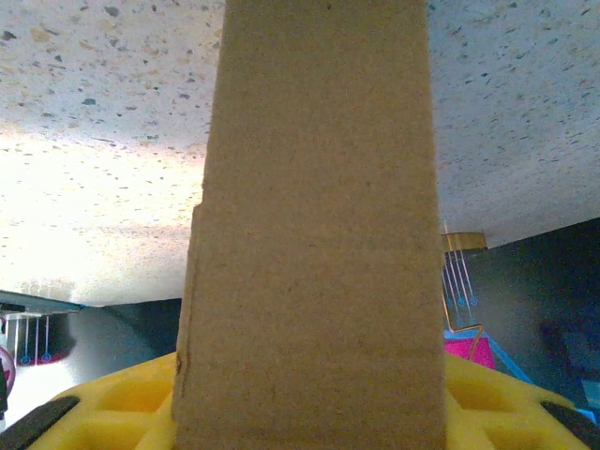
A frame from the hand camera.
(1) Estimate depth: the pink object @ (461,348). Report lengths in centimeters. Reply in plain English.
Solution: Somewhere near 53.7 cm.
